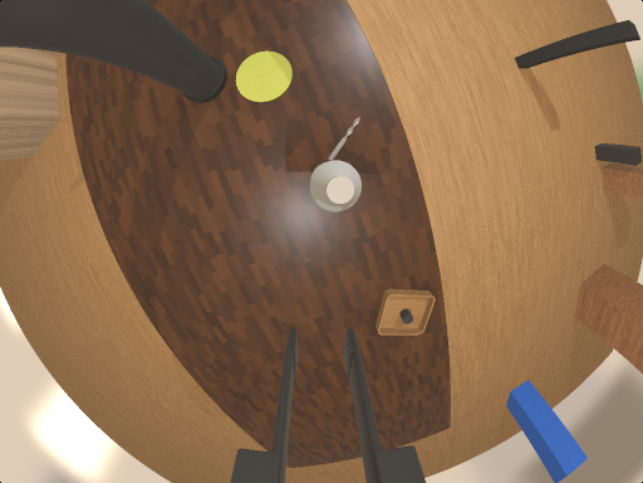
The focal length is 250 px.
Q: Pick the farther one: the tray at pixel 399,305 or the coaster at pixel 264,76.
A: The tray.
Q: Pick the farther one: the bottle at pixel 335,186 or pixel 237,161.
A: Pixel 237,161.
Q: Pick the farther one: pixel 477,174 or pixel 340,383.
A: Pixel 477,174.
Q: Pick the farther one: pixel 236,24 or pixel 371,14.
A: Pixel 371,14.
